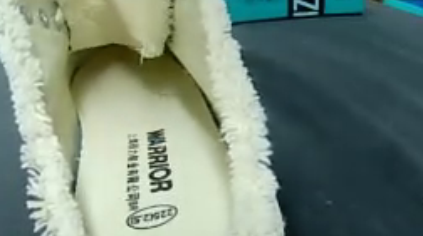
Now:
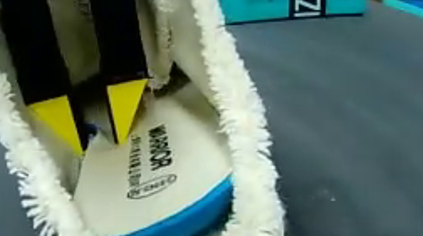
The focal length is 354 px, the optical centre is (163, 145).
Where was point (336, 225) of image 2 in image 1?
[333, 224]
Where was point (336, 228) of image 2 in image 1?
[333, 228]
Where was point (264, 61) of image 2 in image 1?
[262, 61]
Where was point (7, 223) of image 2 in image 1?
[7, 223]
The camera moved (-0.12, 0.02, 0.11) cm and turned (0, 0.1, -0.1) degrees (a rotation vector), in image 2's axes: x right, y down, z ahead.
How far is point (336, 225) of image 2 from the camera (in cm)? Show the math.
In image 1: (333, 224)
Lens distortion: too large to triangulate
Estimated depth ≈ 12.8 cm
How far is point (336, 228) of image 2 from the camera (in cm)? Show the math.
In image 1: (333, 228)
Lens distortion: too large to triangulate
Estimated depth ≈ 12.7 cm
